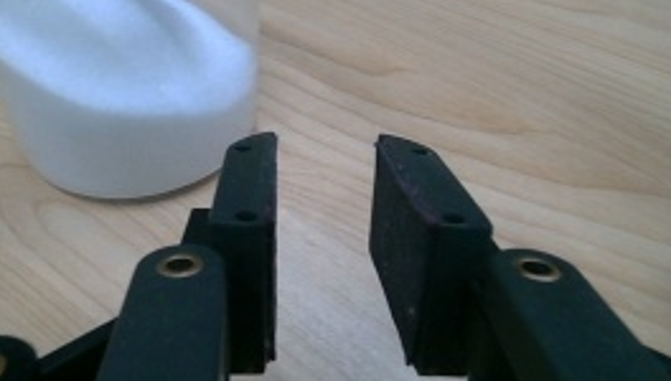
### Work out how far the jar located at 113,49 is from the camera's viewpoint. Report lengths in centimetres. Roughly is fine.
Close to 12 centimeters.

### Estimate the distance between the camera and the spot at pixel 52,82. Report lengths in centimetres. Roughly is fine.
Estimated at 12 centimeters.

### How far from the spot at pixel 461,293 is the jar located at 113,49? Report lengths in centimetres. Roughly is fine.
Estimated: 9 centimeters.

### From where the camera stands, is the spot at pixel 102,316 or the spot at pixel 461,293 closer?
The nearer one is the spot at pixel 461,293.

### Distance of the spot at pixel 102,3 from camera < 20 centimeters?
yep

